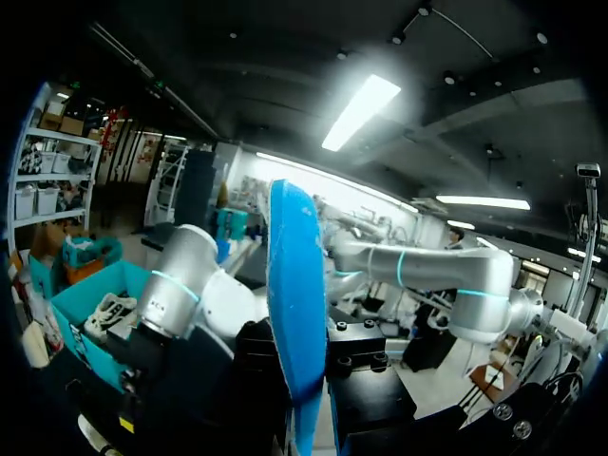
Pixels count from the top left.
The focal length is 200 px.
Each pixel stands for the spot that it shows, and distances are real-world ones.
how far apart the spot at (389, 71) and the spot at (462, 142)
4.7 feet
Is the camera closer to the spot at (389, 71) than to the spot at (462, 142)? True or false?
true
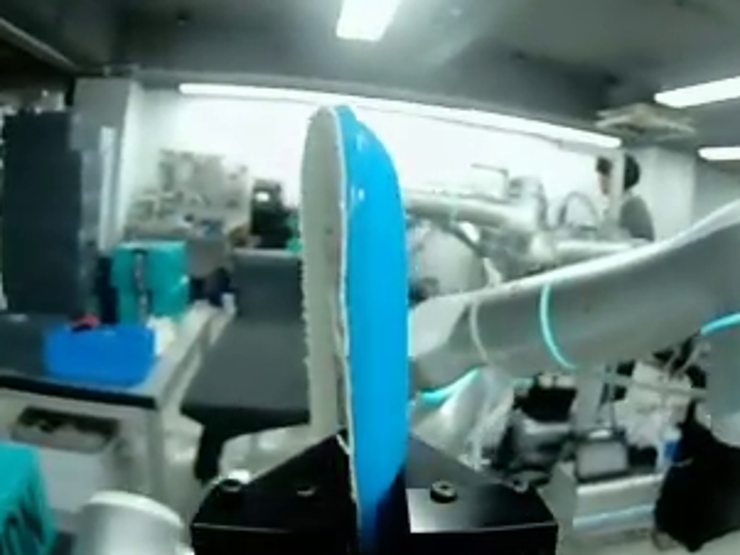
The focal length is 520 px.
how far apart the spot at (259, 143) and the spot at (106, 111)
5.8 feet
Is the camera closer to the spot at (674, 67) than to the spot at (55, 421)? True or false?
false
